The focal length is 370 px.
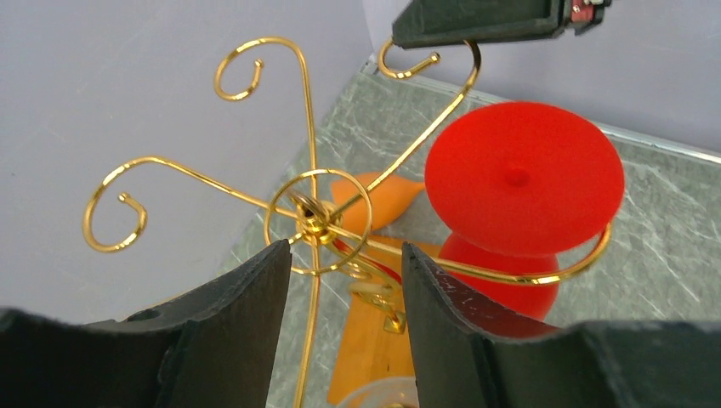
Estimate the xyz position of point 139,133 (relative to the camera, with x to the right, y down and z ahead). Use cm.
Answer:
(-23.1, -7.6, 38.2)

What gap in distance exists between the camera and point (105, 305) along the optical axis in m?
0.417

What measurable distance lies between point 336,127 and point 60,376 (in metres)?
0.610

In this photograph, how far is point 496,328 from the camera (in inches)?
2.57

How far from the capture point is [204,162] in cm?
46.7

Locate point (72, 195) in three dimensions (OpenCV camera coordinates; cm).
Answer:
(-27.5, -1.1, 34.8)

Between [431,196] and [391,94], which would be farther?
[391,94]

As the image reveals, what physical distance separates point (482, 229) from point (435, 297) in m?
0.060

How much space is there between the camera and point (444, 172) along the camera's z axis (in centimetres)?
15.6

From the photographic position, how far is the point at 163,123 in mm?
401

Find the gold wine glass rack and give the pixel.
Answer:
(313, 223)

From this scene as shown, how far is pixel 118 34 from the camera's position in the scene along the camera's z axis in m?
0.331

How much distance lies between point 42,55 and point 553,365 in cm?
39.7

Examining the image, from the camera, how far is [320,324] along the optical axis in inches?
18.94

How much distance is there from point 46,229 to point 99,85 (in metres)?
0.144

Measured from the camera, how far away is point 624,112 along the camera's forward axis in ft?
1.738

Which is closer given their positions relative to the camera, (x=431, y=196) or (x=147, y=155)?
(x=431, y=196)

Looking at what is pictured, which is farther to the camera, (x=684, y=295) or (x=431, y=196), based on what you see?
(x=684, y=295)
